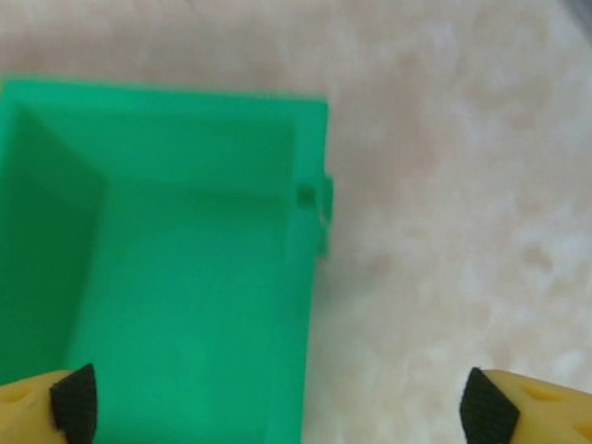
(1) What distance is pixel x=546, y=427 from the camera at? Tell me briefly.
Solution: Somewhere near 6.9 cm.
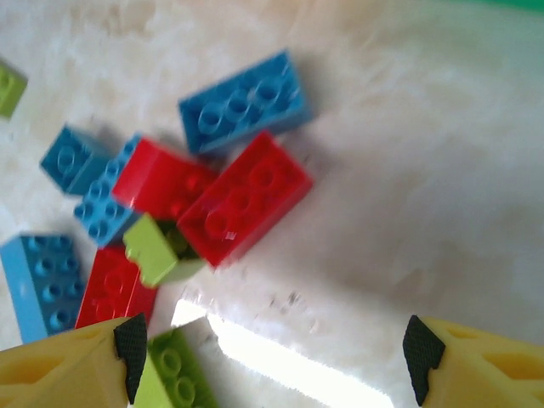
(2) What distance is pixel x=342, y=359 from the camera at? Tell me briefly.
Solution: Somewhere near 16.0 cm.
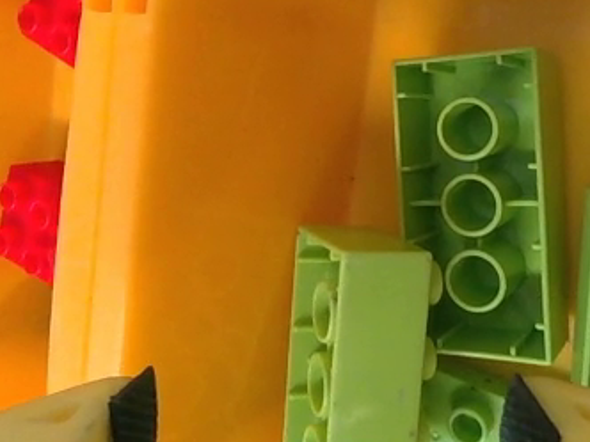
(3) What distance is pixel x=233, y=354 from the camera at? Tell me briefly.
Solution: Somewhere near 15.7 cm.
